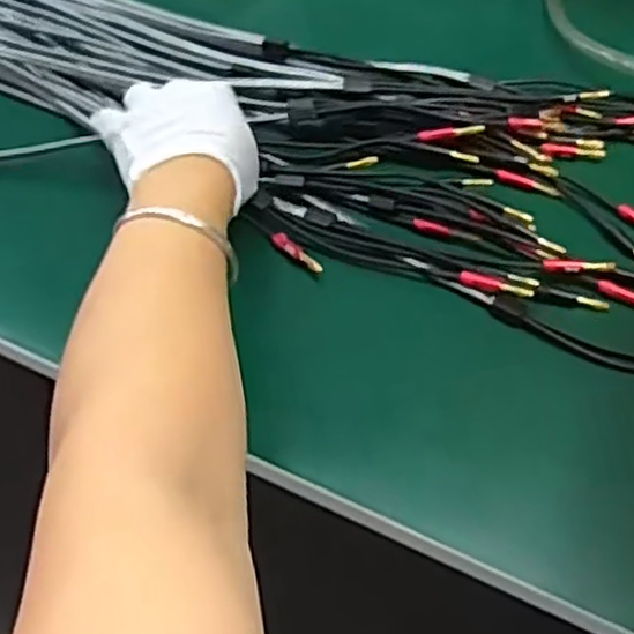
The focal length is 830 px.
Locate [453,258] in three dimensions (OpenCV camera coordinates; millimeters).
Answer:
(85, -37, 503)

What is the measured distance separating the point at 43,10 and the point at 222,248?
1.294 ft

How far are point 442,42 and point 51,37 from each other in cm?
31.2

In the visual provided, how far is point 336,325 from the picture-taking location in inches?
19.76

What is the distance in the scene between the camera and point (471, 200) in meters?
0.524

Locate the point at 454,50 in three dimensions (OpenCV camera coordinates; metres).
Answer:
(0.116, -0.223, 0.675)

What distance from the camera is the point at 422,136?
55.2cm

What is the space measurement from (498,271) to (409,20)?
30.8 cm

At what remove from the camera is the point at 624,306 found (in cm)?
48.0

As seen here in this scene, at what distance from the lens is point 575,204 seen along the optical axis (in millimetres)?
520

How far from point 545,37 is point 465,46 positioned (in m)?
0.065

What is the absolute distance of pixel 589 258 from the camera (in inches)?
19.66

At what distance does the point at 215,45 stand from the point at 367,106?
147 millimetres

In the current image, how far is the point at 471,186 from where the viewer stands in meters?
0.529

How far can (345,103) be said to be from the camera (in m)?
0.572

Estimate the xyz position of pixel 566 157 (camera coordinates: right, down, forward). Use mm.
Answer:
(173, -111, 553)

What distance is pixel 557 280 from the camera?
19.26 inches
